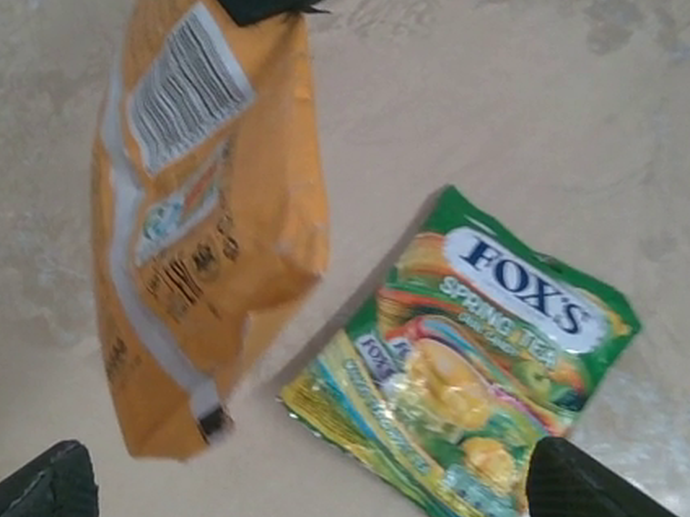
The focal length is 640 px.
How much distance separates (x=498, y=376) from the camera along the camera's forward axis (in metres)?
0.335

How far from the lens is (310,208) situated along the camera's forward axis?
0.119 metres

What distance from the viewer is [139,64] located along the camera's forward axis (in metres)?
0.180

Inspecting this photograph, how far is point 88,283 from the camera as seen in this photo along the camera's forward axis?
14.23 inches

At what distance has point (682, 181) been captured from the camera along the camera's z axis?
16.77 inches

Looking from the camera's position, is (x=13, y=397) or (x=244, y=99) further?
(x=13, y=397)

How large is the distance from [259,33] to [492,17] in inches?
14.11

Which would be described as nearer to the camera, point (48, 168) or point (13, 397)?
point (13, 397)

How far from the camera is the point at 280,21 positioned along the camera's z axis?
14.9 cm

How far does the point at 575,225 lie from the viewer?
40.6 cm

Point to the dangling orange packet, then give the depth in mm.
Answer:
(209, 191), 147 mm

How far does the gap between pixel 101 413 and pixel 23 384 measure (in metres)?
0.047

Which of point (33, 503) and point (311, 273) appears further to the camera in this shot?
point (311, 273)

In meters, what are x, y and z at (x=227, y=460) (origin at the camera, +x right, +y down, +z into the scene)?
(-0.063, 0.107, 0.334)

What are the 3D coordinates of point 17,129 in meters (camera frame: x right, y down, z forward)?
(-0.212, -0.084, 0.394)

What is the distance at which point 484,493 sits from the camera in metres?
0.319

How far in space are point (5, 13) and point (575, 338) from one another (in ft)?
1.408

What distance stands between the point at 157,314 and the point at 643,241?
1.121 feet
